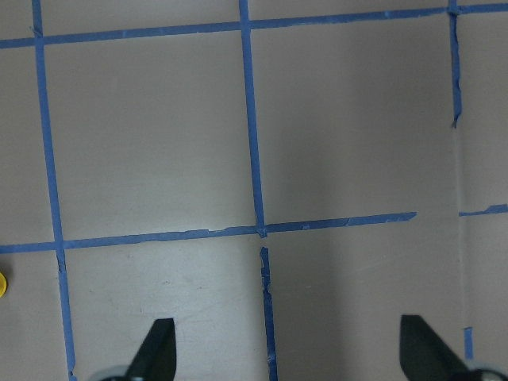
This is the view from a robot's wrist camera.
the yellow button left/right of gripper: Left.
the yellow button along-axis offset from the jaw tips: 10.2 inches.
